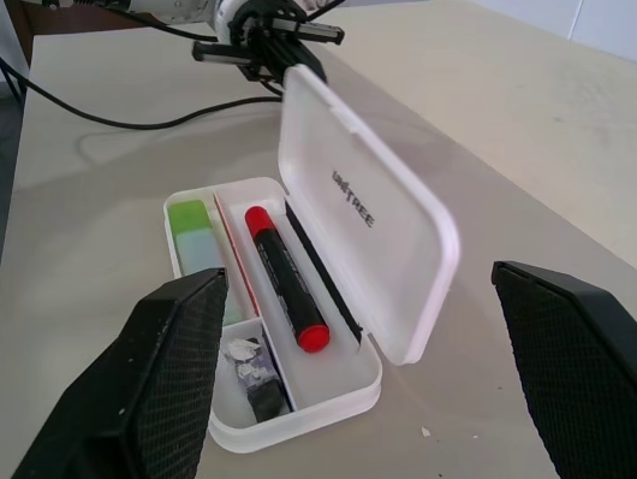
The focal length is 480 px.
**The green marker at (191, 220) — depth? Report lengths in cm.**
31.8cm

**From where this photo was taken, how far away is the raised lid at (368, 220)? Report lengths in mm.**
249mm

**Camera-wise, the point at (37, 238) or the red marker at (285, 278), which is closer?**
The red marker at (285, 278)

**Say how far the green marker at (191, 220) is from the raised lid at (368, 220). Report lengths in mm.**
130mm

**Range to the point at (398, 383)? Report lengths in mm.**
244mm

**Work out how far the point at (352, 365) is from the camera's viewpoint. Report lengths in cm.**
24.8cm

